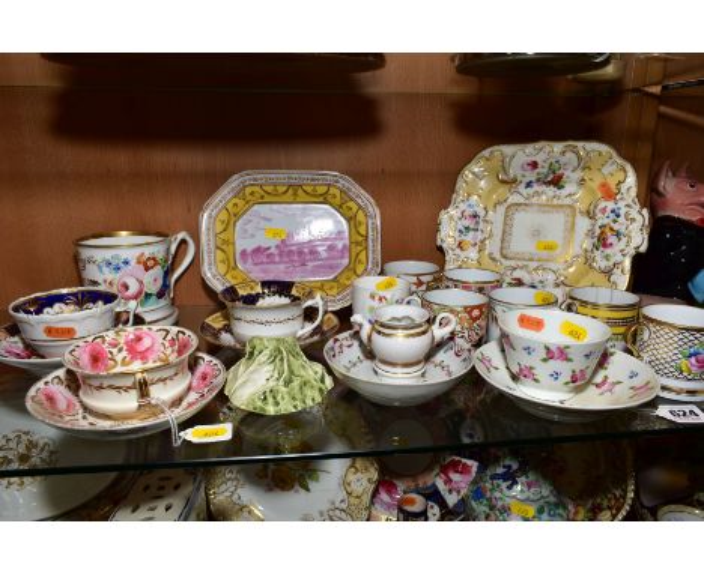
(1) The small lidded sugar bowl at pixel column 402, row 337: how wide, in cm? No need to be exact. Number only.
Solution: 7
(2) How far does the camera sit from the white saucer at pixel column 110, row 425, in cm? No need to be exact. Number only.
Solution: 56
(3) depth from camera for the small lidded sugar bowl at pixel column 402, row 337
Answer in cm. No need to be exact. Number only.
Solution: 61
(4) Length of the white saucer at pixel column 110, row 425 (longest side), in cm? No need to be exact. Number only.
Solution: 14
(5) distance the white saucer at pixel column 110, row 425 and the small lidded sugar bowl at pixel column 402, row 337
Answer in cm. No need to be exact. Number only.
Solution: 23
